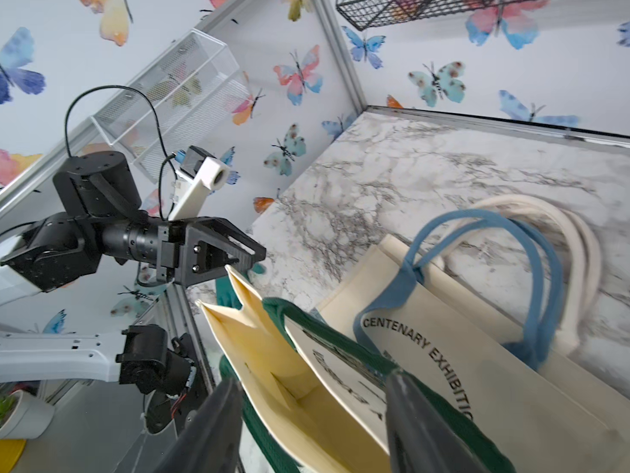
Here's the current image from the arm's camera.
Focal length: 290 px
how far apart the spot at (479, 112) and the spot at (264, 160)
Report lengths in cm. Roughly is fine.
54 cm
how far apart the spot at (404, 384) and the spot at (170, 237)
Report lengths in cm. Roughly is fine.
29 cm
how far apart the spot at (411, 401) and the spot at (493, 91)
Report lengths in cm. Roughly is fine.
67 cm
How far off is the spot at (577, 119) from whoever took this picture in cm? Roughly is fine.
50 cm
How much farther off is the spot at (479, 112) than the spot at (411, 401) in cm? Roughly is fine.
55 cm
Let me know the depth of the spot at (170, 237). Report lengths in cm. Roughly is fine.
30 cm
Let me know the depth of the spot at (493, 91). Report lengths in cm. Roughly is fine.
58 cm
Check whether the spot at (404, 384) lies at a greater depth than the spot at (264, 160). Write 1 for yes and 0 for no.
0
